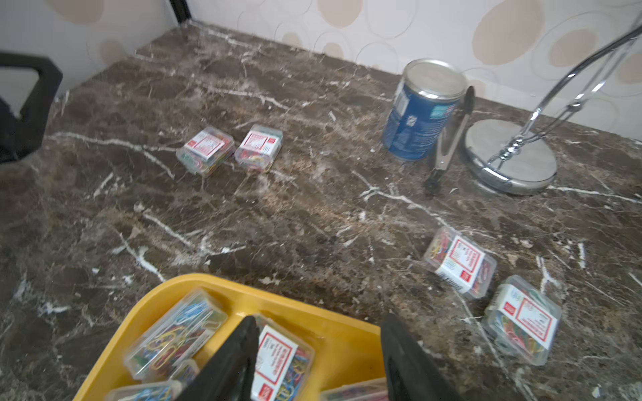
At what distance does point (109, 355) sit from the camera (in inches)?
6.55

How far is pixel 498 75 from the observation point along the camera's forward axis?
0.476 m

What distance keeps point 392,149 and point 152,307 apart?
1.166 feet

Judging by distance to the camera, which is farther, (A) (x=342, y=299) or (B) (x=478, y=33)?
(B) (x=478, y=33)

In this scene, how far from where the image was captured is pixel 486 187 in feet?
1.153

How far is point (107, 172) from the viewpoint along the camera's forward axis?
328 millimetres

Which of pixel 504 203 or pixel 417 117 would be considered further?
pixel 504 203

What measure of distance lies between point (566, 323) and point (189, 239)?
0.456 m

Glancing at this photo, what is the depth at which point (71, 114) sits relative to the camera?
0.387 meters

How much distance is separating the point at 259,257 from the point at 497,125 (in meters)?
0.448

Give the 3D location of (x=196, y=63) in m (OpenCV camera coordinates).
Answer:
(-0.268, -0.276, 0.488)

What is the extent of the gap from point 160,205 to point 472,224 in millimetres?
433

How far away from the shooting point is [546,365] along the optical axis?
233 millimetres

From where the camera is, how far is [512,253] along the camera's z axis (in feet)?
0.971

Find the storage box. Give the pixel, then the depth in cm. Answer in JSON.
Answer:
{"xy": [166, 295], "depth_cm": 19.5}

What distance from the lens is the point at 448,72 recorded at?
30.6 cm

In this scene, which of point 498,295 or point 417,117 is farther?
point 417,117

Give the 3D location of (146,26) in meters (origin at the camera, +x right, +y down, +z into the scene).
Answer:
(-0.438, -0.408, 0.566)
